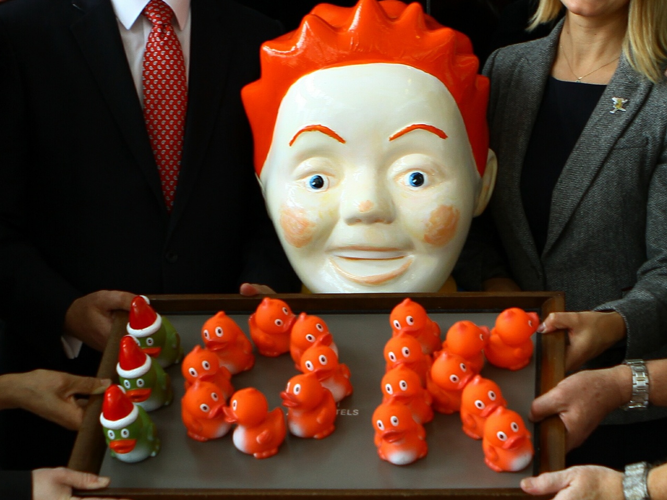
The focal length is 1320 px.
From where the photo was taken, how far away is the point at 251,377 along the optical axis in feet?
6.97

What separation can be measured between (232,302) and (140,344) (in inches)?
8.2

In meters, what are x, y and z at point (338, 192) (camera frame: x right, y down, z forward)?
(0.01, -0.10, 2.29)

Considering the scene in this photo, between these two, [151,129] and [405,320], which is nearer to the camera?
[405,320]

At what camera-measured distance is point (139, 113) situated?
2.59 m

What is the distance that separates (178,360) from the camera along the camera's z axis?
215 centimetres

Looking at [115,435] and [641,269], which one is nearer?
[115,435]

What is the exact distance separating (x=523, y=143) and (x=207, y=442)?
3.15 feet

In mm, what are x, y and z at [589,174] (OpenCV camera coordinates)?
(486, -143, 2496)

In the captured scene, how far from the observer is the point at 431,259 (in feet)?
7.55

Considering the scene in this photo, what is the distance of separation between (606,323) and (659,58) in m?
0.58

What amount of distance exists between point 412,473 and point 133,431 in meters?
0.41

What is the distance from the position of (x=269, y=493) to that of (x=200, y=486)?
0.36 ft

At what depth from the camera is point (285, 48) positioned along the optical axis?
241 centimetres

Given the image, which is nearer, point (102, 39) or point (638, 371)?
point (638, 371)

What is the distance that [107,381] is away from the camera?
2043 millimetres

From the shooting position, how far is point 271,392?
2076 millimetres

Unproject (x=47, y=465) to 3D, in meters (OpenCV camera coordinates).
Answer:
(-0.58, 0.44, 2.72)

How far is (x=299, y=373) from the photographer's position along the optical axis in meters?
2.08

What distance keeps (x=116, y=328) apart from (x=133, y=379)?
0.83ft

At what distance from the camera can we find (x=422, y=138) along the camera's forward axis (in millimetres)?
2276
